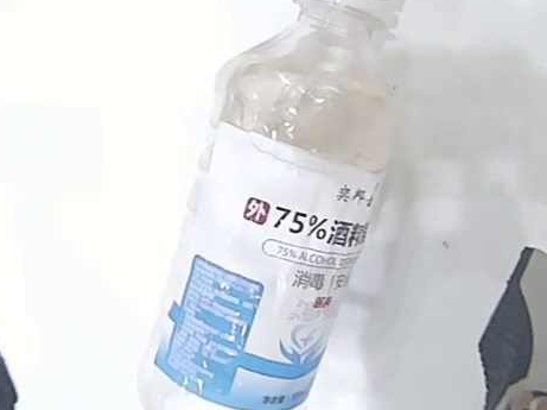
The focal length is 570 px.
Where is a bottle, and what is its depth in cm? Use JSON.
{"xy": [292, 166], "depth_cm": 16.8}
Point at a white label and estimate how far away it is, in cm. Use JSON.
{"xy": [277, 235], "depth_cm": 17.4}
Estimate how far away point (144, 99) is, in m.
0.234
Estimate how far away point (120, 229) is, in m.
0.252
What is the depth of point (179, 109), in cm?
23.3
